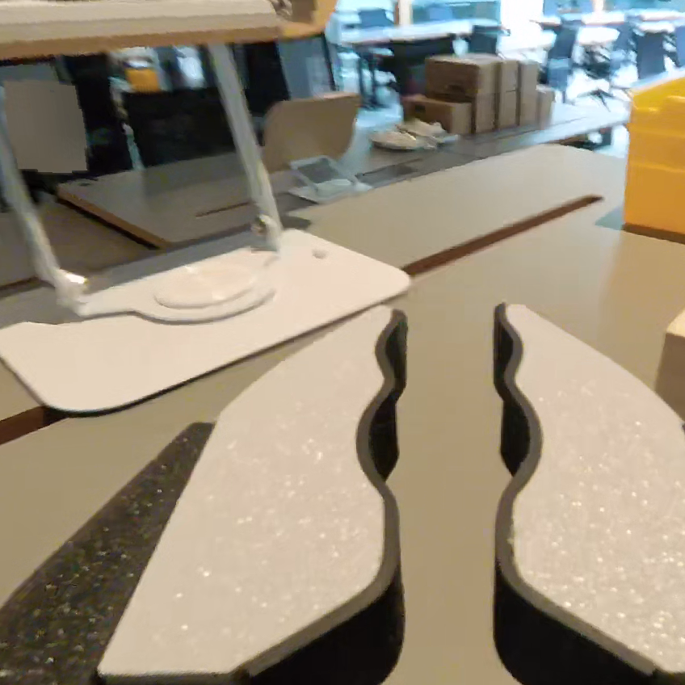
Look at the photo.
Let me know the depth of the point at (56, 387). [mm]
Approx. 347mm

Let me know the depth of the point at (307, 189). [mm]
Approx. 2076mm

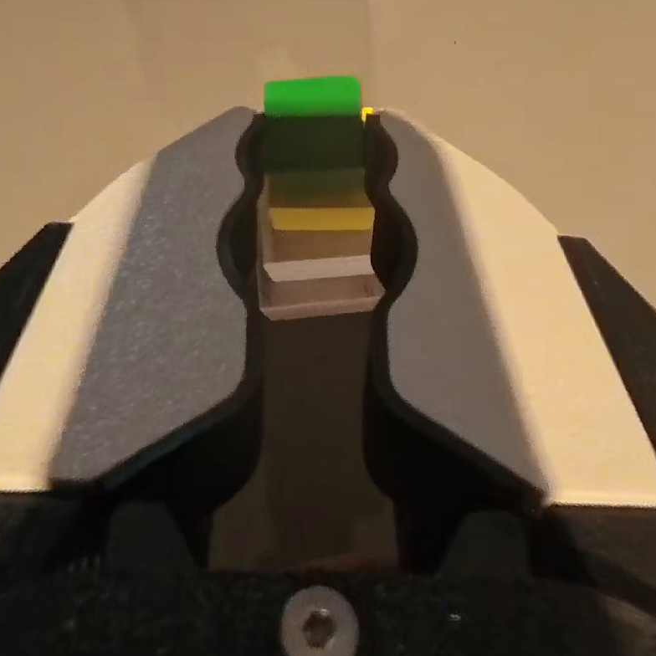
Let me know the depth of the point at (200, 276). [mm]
Approx. 85mm

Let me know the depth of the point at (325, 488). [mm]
Approx. 261mm

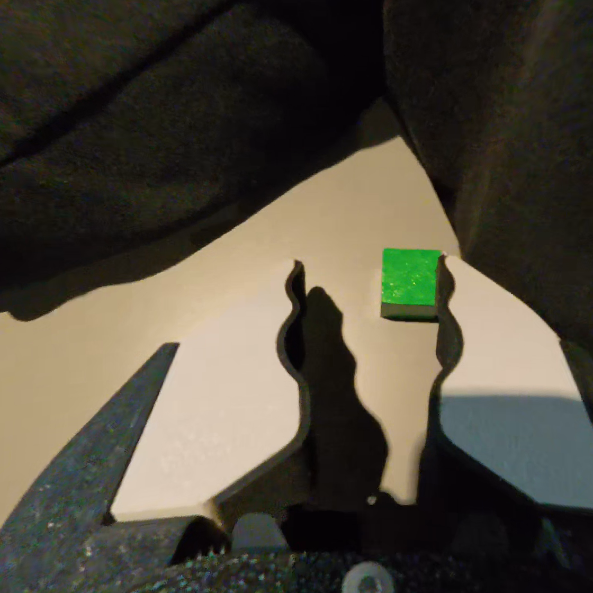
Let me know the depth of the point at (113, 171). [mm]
Approx. 150mm

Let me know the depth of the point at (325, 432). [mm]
Approx. 149mm

